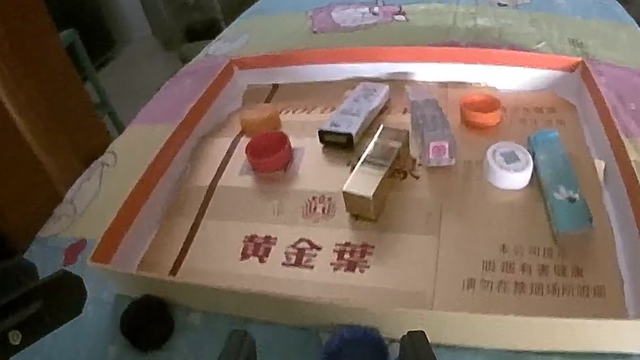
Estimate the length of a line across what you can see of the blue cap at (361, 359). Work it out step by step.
True size ≈ 2.9 cm
Edge pixels: (322, 359), (388, 359)
Apparent size = 388 − 322 = 66 px
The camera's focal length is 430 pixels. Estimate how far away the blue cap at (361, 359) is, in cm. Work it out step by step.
Depth = focal length × true size / apparent size = 430 × 2.9 / 66 = 18.9 cm
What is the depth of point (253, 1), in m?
1.860
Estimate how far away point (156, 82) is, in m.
1.943
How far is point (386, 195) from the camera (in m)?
0.242
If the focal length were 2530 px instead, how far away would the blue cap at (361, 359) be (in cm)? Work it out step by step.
Depth = focal length × true size / apparent size = 2530 × 2.9 / 66 = 111.2 cm
